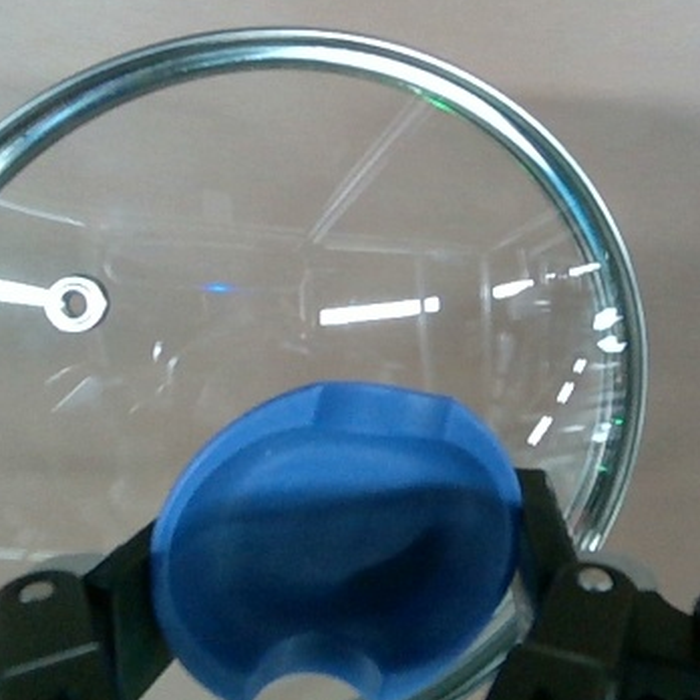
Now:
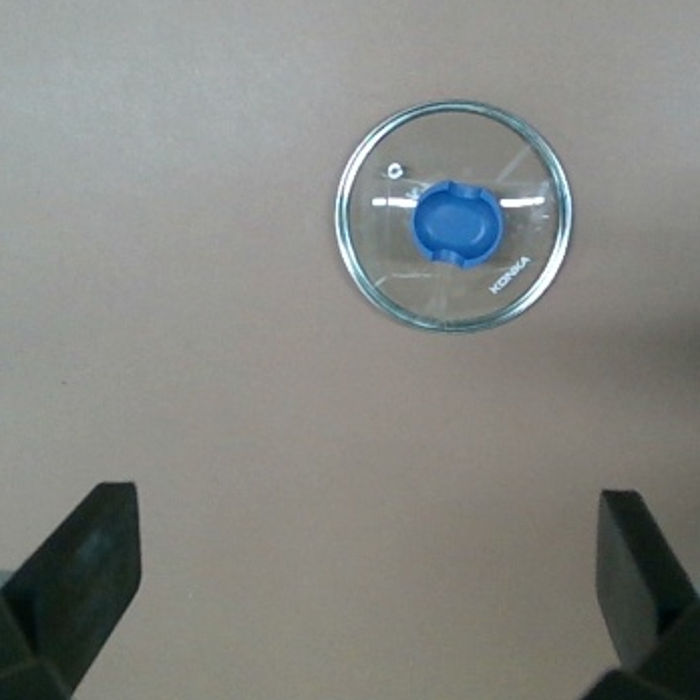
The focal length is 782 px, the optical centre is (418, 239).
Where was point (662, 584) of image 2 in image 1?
on the gripper
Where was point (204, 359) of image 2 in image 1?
out of view
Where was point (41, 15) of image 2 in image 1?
out of view
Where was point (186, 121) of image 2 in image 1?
out of view
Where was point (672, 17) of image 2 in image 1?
out of view
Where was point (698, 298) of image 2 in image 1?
hidden
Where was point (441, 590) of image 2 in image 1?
out of view
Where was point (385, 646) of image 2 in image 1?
out of view
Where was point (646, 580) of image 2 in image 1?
on the gripper
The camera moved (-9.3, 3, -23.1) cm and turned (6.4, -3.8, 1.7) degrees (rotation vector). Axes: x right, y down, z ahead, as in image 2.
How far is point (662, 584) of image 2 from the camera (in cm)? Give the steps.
Match in image 1: it moves with the camera, so can't triangulate
Depth by eye ≈ 11.5 cm
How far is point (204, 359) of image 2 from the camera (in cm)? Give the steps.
Match in image 1: out of view, so can't triangulate
Depth by eye ≈ 59.4 cm
